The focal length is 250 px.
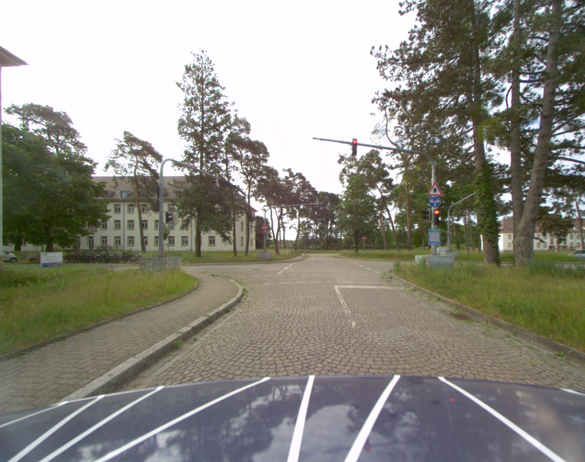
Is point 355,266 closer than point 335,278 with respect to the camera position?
No

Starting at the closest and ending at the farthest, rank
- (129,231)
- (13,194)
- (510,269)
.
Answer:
(510,269), (13,194), (129,231)

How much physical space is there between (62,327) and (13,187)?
28946mm

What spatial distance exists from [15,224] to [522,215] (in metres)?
40.4

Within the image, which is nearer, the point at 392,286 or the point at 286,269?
the point at 392,286

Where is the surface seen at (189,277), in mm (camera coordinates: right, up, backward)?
(-5199, -2430, -13227)

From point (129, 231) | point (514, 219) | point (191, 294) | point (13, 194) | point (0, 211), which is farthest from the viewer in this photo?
point (129, 231)

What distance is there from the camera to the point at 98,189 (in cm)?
3079

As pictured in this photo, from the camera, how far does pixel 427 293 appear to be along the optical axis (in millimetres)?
8347

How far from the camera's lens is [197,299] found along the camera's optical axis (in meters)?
8.16

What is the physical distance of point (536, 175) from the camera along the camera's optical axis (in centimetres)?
1129

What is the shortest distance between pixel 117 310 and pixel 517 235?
53.6 ft

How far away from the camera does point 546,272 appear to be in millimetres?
8801

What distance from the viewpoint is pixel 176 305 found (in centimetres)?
719

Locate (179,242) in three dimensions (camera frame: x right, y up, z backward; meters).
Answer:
(-24.00, -2.80, -56.28)

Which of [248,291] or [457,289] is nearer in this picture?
[457,289]

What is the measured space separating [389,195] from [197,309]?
40.1 meters

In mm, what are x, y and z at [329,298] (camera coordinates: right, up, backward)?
(1220, -2186, -7949)

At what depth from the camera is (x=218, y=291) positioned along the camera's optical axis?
31.4 ft

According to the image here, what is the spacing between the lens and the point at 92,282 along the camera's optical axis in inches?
356

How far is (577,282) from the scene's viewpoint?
312 inches

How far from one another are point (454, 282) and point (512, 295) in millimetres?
1886

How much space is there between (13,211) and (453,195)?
166ft
